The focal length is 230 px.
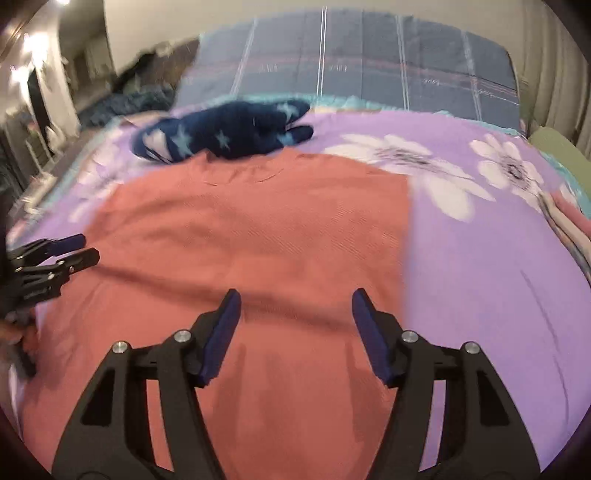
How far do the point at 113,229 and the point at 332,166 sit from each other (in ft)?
0.905

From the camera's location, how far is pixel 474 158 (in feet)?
1.094

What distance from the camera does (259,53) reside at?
2.195ft

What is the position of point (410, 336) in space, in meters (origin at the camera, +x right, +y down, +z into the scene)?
(0.042, 0.037, 0.070)

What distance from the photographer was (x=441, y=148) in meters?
0.346

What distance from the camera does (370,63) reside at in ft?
2.016

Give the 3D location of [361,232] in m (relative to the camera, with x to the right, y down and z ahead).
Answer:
(0.052, -0.002, 0.176)

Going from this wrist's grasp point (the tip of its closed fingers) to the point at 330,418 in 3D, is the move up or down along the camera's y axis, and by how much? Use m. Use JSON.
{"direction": "down", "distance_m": 0.064}

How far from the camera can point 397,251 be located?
0.158 metres

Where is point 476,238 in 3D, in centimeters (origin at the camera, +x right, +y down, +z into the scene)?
(16.0, 0.3, 15.5)

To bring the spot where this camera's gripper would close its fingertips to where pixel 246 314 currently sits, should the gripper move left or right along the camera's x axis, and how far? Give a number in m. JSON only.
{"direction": "left", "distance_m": 0.035}

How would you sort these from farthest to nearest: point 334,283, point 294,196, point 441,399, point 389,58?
point 389,58, point 294,196, point 334,283, point 441,399

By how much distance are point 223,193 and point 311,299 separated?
14.9 centimetres

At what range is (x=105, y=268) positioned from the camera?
18.0 centimetres

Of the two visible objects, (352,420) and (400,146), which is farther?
(400,146)

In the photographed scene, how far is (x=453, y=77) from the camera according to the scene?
550 millimetres

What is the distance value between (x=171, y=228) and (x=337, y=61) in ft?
2.596

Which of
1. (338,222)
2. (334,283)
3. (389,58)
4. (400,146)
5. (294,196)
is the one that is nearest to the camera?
(334,283)

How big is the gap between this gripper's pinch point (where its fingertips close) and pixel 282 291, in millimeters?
29

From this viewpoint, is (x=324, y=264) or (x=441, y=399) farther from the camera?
(x=324, y=264)

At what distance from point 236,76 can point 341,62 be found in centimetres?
39.2

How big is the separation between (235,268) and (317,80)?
0.746 metres

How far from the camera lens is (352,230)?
179 millimetres

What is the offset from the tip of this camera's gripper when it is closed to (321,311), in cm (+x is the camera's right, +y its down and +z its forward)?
(1.5, 1.4, 1.3)

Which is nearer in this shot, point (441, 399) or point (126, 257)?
point (441, 399)

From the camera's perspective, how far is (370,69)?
620mm

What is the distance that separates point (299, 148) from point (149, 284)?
9.81 inches
